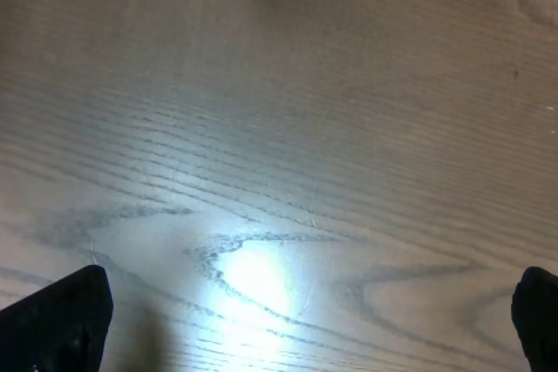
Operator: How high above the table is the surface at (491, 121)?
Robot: 0 mm
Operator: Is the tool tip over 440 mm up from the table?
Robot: no
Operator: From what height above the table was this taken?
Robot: 276 mm
